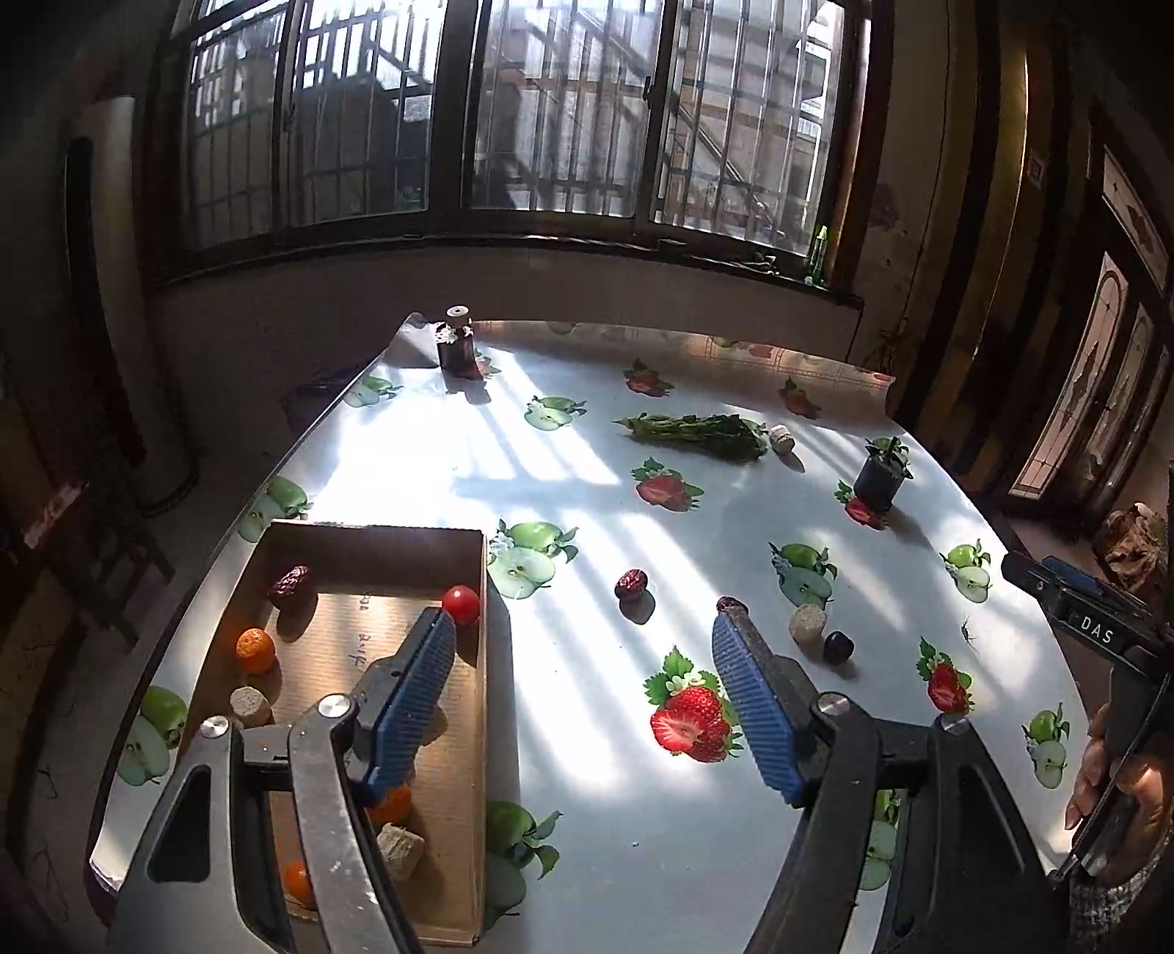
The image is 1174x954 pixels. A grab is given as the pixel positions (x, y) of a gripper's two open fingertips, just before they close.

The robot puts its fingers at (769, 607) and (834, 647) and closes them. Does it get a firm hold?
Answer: No

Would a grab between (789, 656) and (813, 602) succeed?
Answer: Yes

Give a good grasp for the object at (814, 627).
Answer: [[805, 663], [807, 598]]

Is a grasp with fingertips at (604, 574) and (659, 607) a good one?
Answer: Yes

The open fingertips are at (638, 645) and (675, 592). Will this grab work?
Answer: No

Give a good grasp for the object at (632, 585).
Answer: [[610, 578], [649, 605]]

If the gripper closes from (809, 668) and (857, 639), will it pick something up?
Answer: Yes

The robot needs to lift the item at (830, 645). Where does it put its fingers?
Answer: [[820, 677], [848, 630]]

